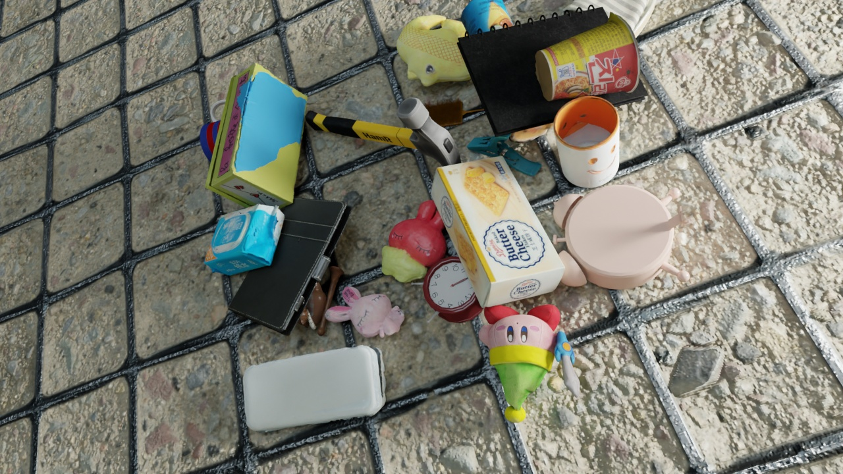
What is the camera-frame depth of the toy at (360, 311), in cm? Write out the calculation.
Opposite edges: (341, 293), (403, 321)
Actual size across the view: about 9.6 cm
Size in pixels = sqrt((403 - 341)^2 + (321 - 293)^2) = 68 px
Focal length: about 600 px
Distance from the camera = focal length * actual size / size in pixels = 600 * 9.6 / 68 = 84.7 cm
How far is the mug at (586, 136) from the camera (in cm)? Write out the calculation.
Opposite edges: (587, 95), (587, 188)
Actual size across the view: about 12.6 cm
Size in pixels = 188 - 95 = 93 px
Distance from the camera = focal length * actual size / size in pixels = 600 * 12.6 / 93 = 81.3 cm
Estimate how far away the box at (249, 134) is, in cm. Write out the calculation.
Opposite edges: (271, 72), (239, 204)
Actual size across the view: about 22.4 cm
Size in pixels = sqrt((271 - 239)^2 + (204 - 72)^2) = 136 px
Distance from the camera = focal length * actual size / size in pixels = 600 * 22.4 / 136 = 98.8 cm
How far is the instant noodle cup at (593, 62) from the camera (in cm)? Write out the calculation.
Opposite edges: (535, 57), (638, 57)
Actual size across the view: about 13.7 cm
Size in pixels = 638 - 535 = 103 px
Distance from the camera = focal length * actual size / size in pixels = 600 * 13.7 / 103 = 79.8 cm
